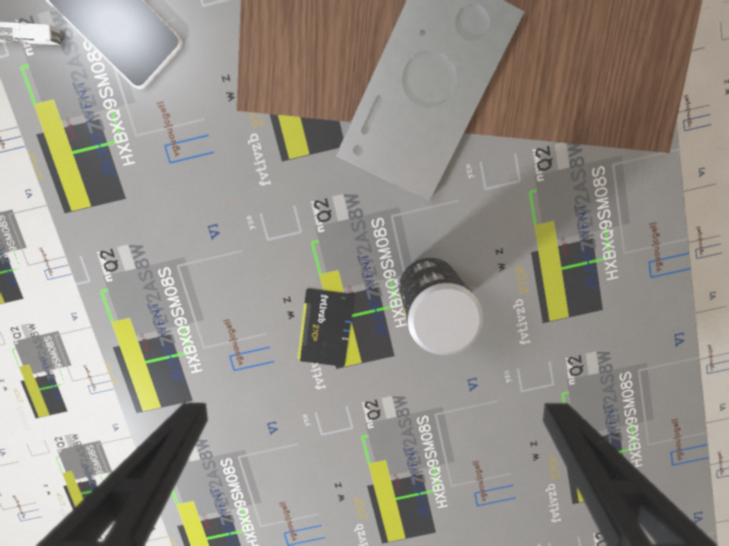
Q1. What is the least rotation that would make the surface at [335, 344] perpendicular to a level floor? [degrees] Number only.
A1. 90

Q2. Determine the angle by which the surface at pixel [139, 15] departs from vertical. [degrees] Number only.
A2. 90

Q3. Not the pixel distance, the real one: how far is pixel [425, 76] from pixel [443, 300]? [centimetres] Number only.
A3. 23

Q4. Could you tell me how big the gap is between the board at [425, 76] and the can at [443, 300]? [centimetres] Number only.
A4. 6

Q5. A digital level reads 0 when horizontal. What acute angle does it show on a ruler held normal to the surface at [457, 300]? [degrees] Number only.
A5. 90

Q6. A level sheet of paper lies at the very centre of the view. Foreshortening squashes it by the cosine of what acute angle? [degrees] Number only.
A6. 13

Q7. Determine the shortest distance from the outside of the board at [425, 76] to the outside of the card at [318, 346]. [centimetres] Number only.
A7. 13

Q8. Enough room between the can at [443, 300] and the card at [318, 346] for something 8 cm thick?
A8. No.

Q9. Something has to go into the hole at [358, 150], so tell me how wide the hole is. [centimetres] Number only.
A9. 1

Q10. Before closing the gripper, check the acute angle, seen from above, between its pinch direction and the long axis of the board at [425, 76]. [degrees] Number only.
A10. 64

